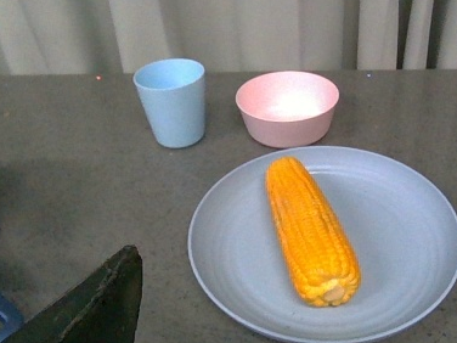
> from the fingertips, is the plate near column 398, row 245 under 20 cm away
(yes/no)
no
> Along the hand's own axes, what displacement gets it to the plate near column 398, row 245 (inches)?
right by 2.9 in / down by 8.3 in / forward by 9.6 in
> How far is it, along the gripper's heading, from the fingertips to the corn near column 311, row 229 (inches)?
8.5 in
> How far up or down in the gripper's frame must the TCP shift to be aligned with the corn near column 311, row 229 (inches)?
down by 6.7 in
